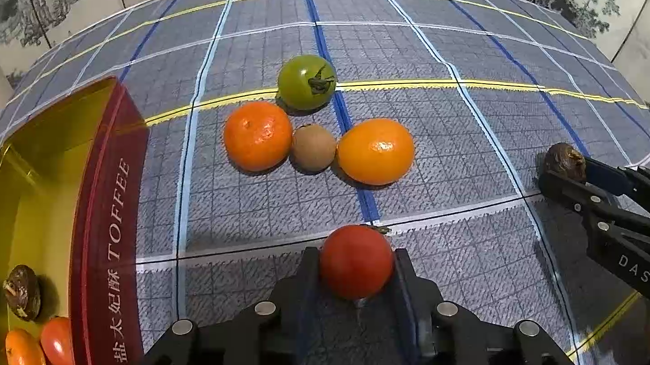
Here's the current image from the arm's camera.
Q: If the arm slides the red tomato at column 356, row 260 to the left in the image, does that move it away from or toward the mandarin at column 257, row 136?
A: toward
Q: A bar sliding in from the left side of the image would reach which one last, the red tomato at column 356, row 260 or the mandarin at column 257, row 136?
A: the red tomato
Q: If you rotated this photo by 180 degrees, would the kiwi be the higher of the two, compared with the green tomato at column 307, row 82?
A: yes
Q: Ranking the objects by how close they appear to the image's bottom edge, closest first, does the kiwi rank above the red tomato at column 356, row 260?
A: no
